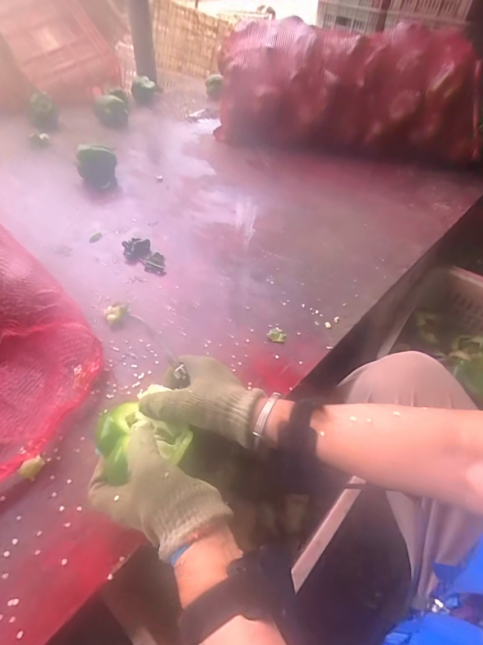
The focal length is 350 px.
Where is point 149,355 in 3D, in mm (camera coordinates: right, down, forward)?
(-129, 47, 483)

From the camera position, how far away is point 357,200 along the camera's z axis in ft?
2.496

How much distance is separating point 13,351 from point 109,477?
253mm

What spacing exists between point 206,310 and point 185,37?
181.7cm

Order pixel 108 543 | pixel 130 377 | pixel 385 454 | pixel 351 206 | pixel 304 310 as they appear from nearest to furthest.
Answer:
pixel 385 454, pixel 108 543, pixel 130 377, pixel 304 310, pixel 351 206

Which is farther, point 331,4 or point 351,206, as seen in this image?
point 331,4

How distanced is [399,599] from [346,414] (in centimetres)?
49.8

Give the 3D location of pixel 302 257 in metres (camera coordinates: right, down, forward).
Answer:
(0.113, -0.120, 0.633)

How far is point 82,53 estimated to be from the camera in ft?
3.666

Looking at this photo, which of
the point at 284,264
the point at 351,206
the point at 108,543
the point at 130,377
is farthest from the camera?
the point at 351,206

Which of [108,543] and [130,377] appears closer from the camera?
[108,543]

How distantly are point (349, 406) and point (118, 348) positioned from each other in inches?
12.82

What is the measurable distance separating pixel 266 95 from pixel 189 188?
0.992 ft

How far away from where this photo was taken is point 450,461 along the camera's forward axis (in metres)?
0.267

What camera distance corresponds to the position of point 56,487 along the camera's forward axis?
1.201 feet

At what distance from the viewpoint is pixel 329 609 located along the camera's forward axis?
0.581 metres

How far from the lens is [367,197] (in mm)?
768

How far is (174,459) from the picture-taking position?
332 mm

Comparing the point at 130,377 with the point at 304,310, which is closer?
the point at 130,377

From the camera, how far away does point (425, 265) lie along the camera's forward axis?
0.653m

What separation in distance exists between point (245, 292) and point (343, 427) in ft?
1.006

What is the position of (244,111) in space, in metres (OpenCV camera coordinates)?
(0.008, -0.520, 0.851)

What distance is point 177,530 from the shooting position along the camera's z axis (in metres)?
0.261
